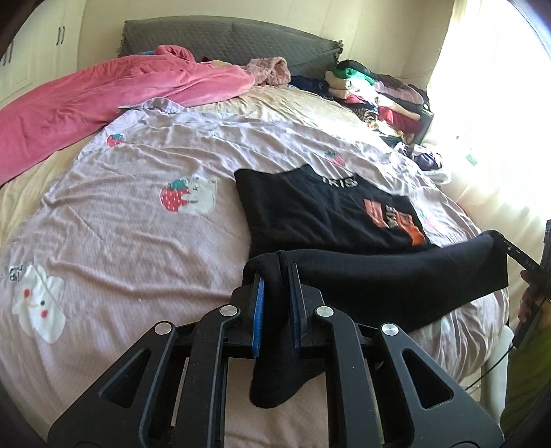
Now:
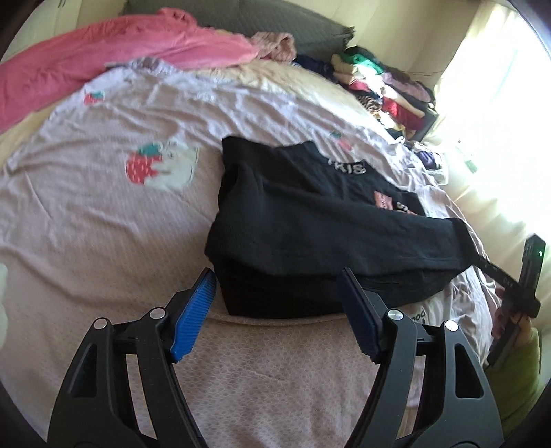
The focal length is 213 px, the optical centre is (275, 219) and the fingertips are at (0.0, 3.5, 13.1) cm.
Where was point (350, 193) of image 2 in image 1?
[342, 204]
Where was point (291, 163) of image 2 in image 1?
[290, 186]
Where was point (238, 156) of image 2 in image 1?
[248, 186]
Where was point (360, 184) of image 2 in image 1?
[351, 195]
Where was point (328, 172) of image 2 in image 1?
[321, 189]
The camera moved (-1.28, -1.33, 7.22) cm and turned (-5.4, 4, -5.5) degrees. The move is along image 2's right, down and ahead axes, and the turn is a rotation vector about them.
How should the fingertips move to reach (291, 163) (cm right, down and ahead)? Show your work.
Match in image 1: (290, 186)
Lens distortion: small
Without the rotation = (290, 186) rotated by (5.4, -4, 5.5) degrees = (279, 166)
Shift in x = 279 - 291 = -12 px
Pixels from centre = 279 - 275 = 4 px
Depth = (focal length · move right - pixels from centre · move ahead) / shift = (213 · (-1.28) - 4 · 7.22) / (-12) = (-272.64 - 28.88) / (-12) = -301.52 / (-12) = 25.1 cm
Right of the camera ≈ 2.0 cm
Down from the camera ≈ -6.9 cm
Offset = (right, down, depth) - fingertips = (2.0, -6.9, 25.1) - (0.0, 3.5, 13.1) = (2.0, -10.4, 12.0) cm
Would closing now pinch that exact spot? no
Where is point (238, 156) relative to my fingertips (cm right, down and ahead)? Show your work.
Match in image 1: (248, 186)
Lens distortion: small
Without the rotation = (248, 186) rotated by (5.4, -4, 5.5) degrees = (236, 161)
Shift in y = 161 - 156 = 5 px, too small to triangulate
Estimated depth ≈ 23.9 cm
Right of the camera ≈ -4.2 cm
Down from the camera ≈ -7.4 cm
Offset = (right, down, depth) - fingertips = (-4.2, -7.4, 23.9) - (0.0, 3.5, 13.1) = (-4.2, -10.9, 10.8) cm
Would closing now pinch that exact spot? no
